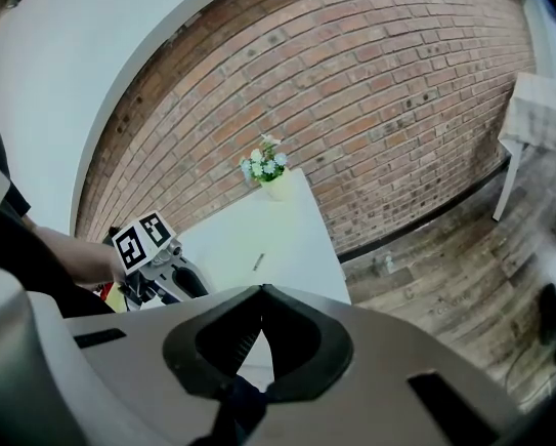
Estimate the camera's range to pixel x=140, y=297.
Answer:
19cm.
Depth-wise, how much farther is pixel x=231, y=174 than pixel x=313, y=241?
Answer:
30cm.
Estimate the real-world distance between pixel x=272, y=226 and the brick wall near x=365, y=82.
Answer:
61cm.
